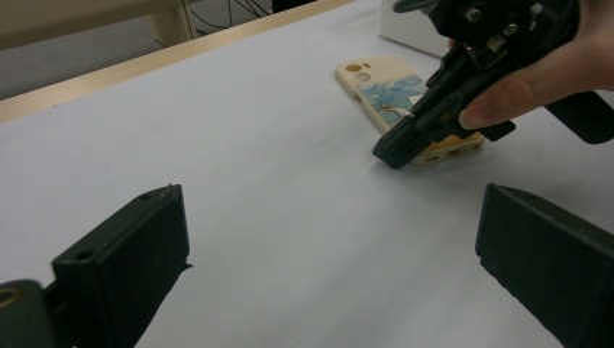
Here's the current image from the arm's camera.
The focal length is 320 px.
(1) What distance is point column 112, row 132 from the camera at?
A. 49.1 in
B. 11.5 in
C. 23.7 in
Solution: B
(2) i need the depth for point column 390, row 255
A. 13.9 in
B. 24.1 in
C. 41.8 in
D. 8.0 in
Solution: D
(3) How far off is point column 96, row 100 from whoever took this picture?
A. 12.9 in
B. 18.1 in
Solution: A
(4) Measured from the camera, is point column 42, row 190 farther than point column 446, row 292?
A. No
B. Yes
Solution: B
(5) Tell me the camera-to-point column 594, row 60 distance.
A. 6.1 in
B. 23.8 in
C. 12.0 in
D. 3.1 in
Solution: A
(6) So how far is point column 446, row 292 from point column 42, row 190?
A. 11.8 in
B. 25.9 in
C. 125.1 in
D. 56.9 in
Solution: A
